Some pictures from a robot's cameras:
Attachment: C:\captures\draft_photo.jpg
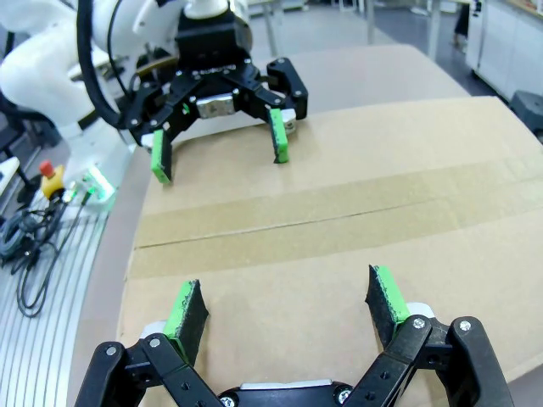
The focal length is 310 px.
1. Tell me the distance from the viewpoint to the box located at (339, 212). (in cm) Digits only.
18.3
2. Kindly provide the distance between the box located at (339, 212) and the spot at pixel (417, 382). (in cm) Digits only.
10.6
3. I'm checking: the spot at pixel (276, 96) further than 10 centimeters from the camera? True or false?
true
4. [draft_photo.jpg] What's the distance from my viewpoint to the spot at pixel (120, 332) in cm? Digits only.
15.1
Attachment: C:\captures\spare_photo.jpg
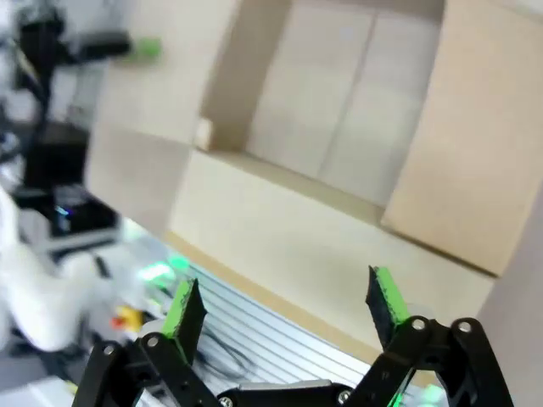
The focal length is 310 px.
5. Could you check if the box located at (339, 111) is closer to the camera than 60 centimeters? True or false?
true
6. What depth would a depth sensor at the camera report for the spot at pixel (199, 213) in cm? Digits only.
33.7
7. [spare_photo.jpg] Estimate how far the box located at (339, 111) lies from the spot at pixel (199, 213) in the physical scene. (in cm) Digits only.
20.9
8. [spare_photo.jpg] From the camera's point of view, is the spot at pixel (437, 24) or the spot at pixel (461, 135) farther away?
spot at pixel (437, 24)
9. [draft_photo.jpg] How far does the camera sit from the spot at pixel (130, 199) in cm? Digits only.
40.7
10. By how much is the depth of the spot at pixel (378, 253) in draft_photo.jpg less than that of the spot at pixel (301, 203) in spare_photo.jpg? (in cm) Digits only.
12.8
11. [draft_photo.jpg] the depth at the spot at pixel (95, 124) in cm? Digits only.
52.6
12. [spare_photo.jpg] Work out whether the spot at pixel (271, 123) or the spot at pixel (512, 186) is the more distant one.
spot at pixel (271, 123)
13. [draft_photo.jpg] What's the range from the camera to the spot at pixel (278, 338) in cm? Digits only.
13.8
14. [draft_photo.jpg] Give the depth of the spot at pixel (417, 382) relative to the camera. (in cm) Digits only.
11.0
